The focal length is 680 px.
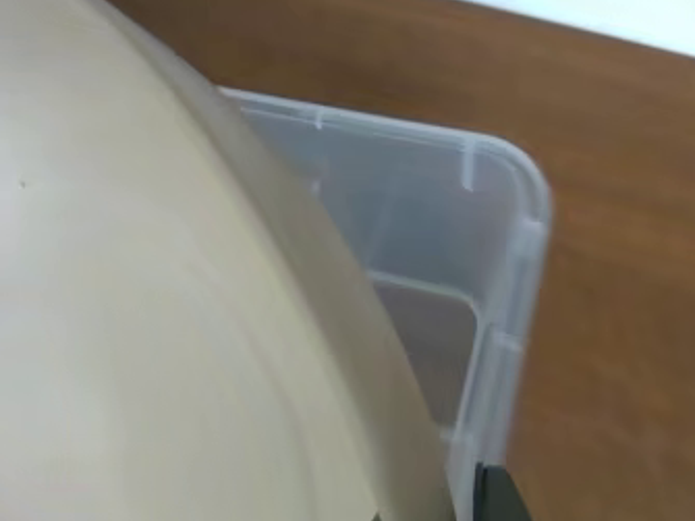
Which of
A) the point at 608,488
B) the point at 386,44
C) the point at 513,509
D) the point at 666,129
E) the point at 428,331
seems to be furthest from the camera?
the point at 386,44

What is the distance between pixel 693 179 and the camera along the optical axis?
0.367 m

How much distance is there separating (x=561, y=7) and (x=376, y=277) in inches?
8.39

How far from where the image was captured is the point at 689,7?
1.230 feet

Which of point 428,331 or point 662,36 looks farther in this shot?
point 662,36

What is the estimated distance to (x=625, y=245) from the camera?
1.175 feet

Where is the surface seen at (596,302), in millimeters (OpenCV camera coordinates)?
(134, 22, 349)

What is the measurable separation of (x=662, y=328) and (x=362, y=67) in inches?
9.52

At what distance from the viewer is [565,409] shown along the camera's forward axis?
1.085 ft

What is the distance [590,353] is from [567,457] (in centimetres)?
5.5

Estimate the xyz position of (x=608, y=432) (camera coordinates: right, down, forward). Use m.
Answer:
(0.131, 0.086, 0.323)

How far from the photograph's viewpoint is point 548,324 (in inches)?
13.72

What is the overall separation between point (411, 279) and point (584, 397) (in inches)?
4.29

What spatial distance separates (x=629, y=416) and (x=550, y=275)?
8.5 cm

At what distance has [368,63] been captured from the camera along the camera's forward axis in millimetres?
432

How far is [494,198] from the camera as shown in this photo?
0.270 m

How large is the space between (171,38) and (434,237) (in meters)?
0.253

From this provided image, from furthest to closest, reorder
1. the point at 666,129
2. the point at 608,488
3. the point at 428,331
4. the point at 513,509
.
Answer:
the point at 666,129, the point at 428,331, the point at 608,488, the point at 513,509

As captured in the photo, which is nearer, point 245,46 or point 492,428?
point 492,428

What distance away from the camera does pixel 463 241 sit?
0.310m

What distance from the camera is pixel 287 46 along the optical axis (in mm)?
447

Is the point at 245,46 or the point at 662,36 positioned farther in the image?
the point at 245,46

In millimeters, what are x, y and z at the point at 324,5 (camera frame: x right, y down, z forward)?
(-14, -171, 455)
